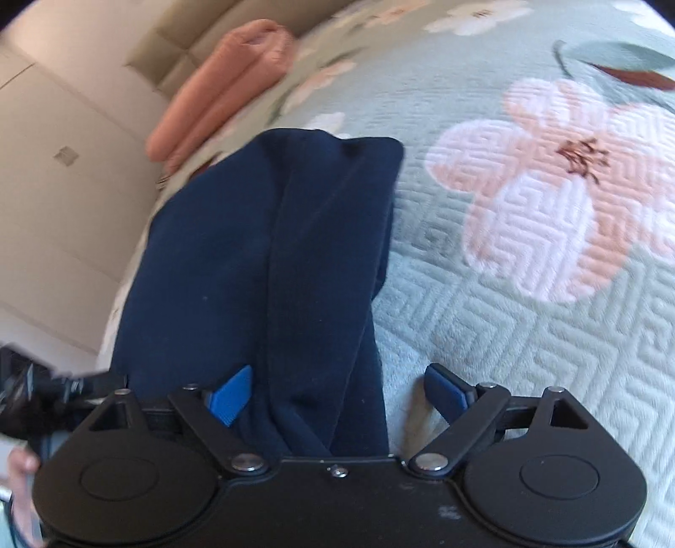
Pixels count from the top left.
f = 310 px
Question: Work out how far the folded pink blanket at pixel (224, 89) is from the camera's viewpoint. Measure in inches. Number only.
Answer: 30.9

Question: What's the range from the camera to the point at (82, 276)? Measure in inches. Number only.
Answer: 45.4

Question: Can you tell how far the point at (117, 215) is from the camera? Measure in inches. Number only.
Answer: 54.4

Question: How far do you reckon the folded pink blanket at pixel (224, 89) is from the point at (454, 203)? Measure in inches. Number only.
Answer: 37.1

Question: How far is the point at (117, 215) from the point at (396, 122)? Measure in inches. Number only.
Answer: 68.0

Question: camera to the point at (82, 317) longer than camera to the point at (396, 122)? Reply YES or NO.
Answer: YES

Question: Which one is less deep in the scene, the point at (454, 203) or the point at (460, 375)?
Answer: point at (460, 375)

